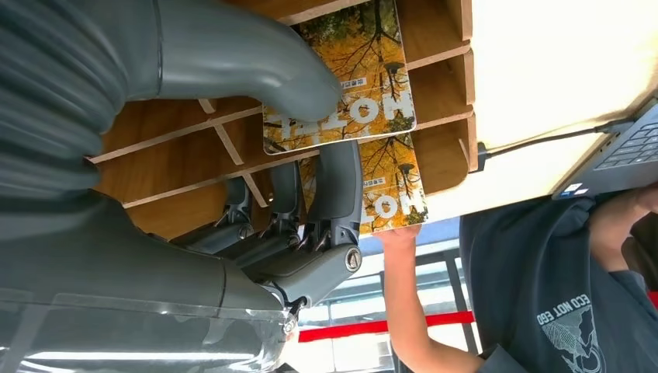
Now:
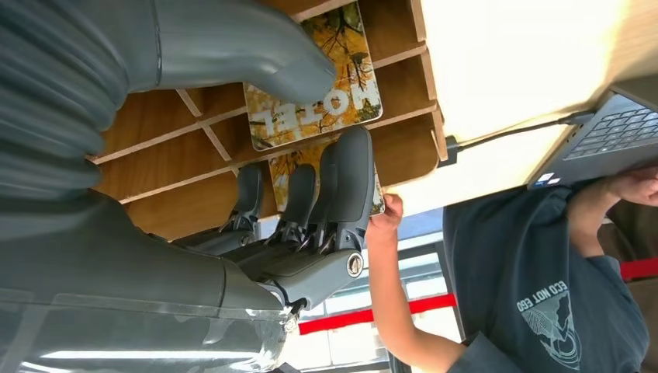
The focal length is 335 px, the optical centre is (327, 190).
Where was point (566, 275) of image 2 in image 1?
[588, 289]
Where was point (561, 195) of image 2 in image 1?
[584, 207]
